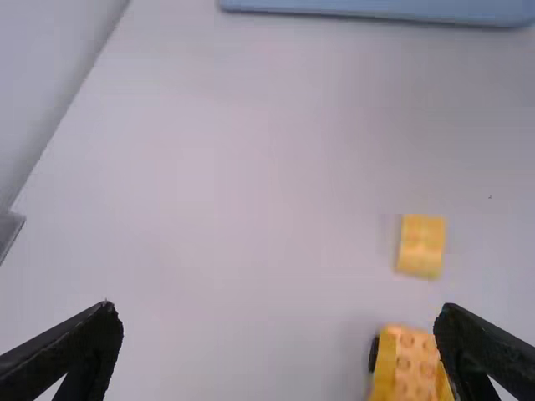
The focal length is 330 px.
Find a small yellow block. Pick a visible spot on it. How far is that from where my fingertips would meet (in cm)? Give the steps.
Where the fingertips would meet: at (276, 322), depth ≈ 9.5 cm
Small yellow block: at (422, 231), depth ≈ 26.0 cm
Forward = object depth - fingertip depth = 26.0 - 9.5 = 16.5 cm
Right of the fingertips ≈ 11.8 cm
Down from the fingertips ≈ -1.2 cm
Total distance = √(forward² + right² + down²) = √(16.5² + 11.8² + (-1.2)²) = 20.3 cm
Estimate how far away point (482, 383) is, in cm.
8.0
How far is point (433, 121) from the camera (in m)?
0.32
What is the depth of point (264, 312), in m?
0.28
